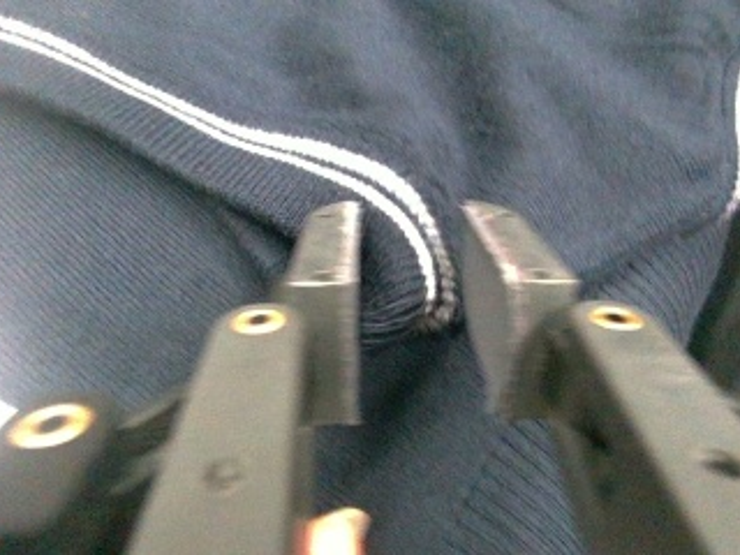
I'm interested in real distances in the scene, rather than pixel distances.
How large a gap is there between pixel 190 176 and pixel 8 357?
0.179 ft

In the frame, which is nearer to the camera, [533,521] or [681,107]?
[533,521]

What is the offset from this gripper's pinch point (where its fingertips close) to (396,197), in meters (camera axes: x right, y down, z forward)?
(-0.001, -0.016, 0.023)

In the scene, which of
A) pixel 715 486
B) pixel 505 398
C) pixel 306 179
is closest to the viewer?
pixel 715 486

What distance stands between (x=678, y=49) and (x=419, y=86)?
9.5 centimetres

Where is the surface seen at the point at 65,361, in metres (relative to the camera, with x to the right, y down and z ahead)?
(-0.063, 0.018, 0.106)

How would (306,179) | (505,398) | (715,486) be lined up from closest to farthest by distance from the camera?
(715,486)
(505,398)
(306,179)

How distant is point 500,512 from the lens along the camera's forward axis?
10.3 centimetres

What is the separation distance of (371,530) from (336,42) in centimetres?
14.4

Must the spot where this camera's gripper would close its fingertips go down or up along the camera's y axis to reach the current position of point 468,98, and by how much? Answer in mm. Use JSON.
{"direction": "up", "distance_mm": 54}

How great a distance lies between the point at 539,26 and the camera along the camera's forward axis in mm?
172

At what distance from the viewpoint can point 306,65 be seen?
16.1cm

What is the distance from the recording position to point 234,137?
13.5 centimetres

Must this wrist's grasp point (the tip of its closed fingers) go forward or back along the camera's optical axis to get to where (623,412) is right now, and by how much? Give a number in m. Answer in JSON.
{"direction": "back", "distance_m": 0.047}

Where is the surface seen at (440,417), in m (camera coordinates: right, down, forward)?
(0.016, 0.032, 0.114)

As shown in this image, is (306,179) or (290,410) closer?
(290,410)

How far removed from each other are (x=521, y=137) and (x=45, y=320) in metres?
0.13

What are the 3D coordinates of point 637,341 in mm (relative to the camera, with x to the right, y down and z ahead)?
(39, 9, 72)

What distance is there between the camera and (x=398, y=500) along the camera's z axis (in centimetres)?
10.5

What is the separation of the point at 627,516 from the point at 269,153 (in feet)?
0.37

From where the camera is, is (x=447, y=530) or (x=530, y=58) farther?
(x=530, y=58)

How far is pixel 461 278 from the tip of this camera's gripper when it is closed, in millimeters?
22

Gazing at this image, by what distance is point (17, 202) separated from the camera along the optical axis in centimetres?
11.8

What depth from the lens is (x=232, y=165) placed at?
129 mm

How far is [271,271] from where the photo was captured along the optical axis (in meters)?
0.12

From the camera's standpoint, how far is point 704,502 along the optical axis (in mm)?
48
